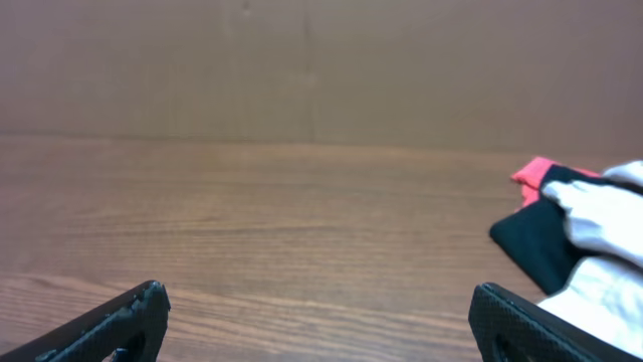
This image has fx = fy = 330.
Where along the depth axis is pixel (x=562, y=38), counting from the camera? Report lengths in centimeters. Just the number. 49.0
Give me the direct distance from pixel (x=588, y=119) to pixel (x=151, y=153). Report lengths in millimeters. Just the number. 779
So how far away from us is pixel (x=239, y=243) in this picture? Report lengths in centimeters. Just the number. 38.9
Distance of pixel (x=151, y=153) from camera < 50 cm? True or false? false
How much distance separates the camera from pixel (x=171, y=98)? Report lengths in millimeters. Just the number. 637
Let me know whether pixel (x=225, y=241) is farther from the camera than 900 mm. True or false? false
